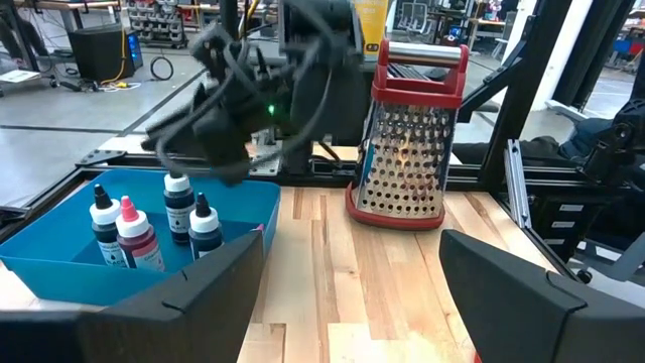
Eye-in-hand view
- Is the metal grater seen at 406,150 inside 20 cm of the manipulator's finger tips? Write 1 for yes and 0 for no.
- 0
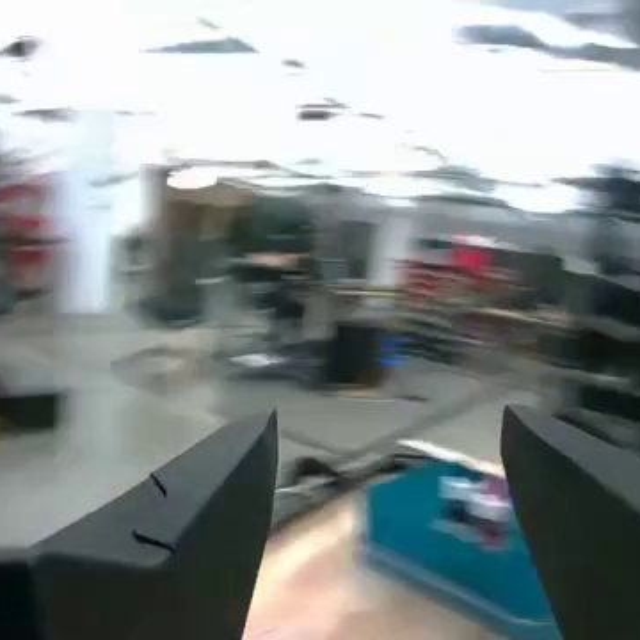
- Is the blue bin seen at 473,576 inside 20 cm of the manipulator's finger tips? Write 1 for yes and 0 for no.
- 0
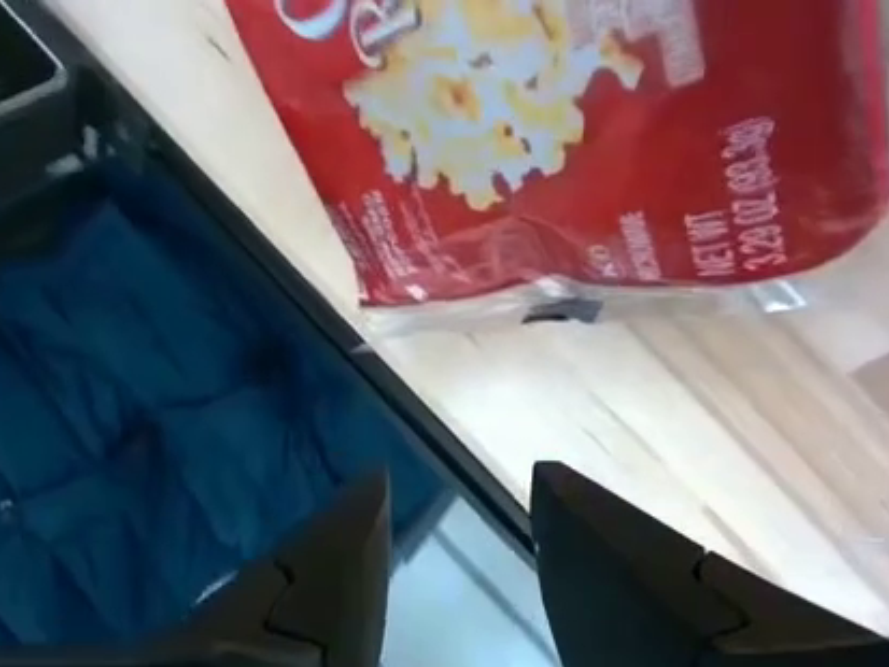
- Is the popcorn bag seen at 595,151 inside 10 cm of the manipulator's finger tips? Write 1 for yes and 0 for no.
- 1
